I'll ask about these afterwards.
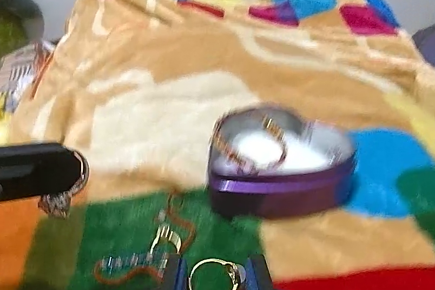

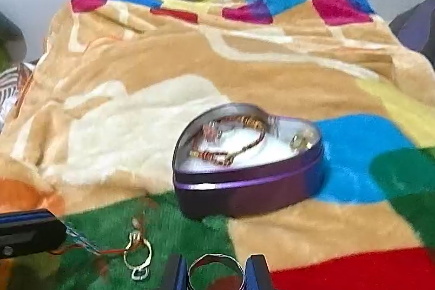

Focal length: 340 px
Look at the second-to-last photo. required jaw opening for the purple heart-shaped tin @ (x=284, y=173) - 93 millimeters
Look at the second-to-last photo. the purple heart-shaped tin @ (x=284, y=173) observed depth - 188 millimeters
